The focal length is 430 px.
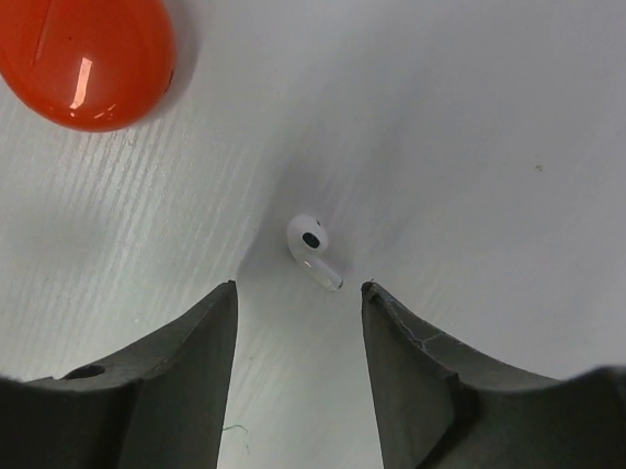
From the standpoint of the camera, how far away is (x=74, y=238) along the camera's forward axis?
0.147 meters

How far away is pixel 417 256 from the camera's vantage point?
161 mm

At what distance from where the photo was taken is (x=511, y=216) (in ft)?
0.526

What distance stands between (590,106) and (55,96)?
0.172 m

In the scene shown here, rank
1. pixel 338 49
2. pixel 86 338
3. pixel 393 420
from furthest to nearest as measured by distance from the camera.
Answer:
pixel 86 338 > pixel 338 49 > pixel 393 420

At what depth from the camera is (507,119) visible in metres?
0.150

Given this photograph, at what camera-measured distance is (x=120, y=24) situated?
0.113 m

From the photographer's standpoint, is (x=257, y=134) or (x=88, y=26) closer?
(x=88, y=26)

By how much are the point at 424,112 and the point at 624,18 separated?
72 mm

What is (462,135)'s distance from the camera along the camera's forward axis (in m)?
0.150

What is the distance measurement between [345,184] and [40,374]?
0.452ft

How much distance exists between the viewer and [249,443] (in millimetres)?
179

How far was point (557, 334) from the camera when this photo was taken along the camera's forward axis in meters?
0.177

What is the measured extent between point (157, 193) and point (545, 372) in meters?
0.173

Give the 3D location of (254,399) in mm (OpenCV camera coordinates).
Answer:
(-24, 68, 173)

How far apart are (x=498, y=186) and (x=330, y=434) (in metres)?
0.122

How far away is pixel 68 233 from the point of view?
0.482ft

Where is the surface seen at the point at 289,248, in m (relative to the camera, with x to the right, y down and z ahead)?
(-0.008, 0.005, 0.155)

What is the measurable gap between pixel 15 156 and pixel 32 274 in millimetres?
42

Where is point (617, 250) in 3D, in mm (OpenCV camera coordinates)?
(120, 6, 169)

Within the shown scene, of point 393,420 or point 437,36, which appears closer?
point 393,420

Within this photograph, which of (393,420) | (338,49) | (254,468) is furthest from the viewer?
(254,468)

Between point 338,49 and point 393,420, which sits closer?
point 393,420
